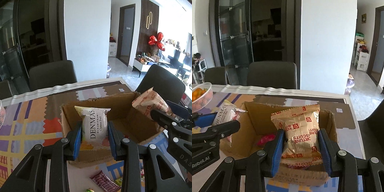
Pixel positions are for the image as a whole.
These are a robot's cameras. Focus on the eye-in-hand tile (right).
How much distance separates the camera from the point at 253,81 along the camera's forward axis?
77.7cm

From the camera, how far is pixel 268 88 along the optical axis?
2.137ft

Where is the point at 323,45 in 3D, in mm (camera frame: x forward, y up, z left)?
(1107, 569, -381)

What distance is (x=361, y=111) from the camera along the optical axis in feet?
4.759

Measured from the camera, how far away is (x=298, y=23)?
3.401 feet

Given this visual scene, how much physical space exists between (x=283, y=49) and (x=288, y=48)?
0.132 metres

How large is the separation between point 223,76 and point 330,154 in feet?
3.047

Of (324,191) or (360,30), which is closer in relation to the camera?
(324,191)

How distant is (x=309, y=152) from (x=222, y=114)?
0.131 meters

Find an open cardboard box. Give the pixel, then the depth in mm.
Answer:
(256, 120), 318 mm

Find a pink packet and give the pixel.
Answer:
[265, 139]

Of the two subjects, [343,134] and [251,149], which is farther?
[343,134]

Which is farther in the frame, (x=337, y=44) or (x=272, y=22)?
(x=272, y=22)

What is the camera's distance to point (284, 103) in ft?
1.726

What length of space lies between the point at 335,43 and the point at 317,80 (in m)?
0.517

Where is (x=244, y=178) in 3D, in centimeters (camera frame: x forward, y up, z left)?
(23.6, -23.0, 13.5)

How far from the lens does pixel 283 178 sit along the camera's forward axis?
0.193 metres

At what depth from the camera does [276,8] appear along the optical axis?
264.6cm

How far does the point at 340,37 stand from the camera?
0.998 metres
